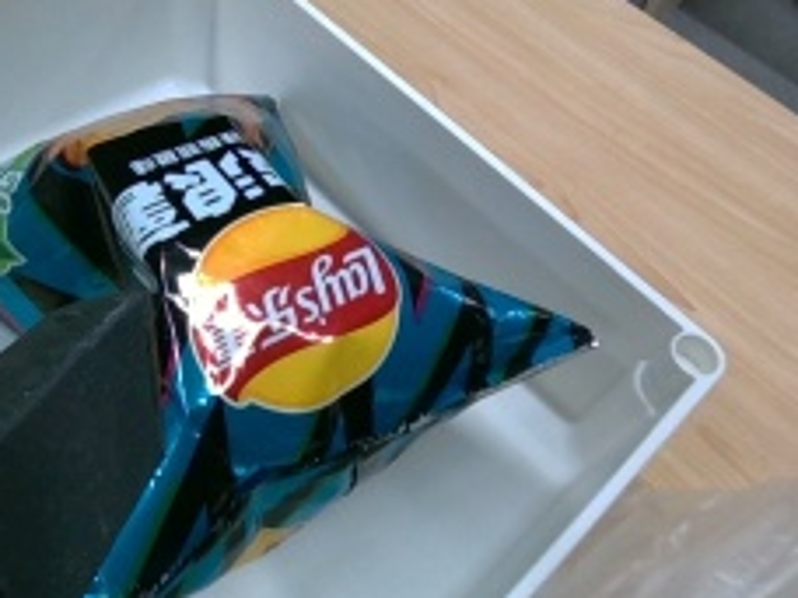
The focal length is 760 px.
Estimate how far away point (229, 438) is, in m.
0.187
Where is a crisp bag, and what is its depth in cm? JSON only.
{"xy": [334, 344], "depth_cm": 20.2}
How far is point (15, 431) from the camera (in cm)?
6.4
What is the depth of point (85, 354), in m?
0.077
